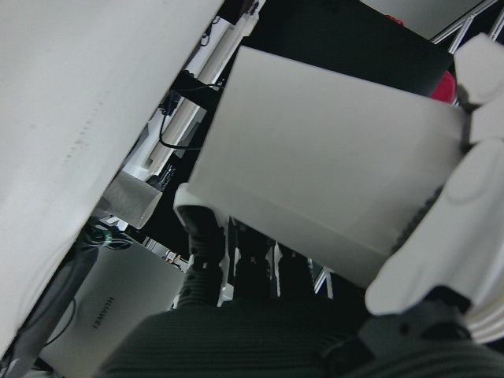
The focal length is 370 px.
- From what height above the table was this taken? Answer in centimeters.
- Approx. 12.1 centimetres.
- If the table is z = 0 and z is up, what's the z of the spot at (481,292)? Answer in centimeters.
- Approx. 17.3 centimetres.
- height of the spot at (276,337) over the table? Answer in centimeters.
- Approx. 14.7 centimetres.
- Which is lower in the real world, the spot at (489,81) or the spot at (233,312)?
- The spot at (233,312).
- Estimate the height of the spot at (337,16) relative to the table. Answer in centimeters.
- Approx. 12.5 centimetres.
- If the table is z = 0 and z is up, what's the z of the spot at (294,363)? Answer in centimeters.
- Approx. 15.1 centimetres.
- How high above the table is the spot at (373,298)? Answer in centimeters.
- Approx. 15.9 centimetres.
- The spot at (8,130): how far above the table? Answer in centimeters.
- Approx. 0.0 centimetres.
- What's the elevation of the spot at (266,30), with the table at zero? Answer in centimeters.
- Approx. 3.7 centimetres.
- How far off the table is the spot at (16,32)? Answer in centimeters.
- Approx. 0.0 centimetres.
